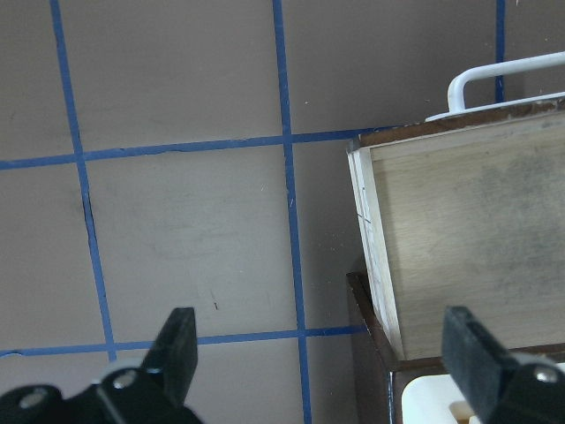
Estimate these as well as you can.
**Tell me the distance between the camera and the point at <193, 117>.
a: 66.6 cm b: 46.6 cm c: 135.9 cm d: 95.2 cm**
b

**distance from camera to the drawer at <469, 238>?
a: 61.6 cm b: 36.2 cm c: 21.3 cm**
b

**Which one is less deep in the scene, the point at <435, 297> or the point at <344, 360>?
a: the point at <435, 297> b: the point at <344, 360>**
a

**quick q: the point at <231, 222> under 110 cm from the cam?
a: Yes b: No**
a

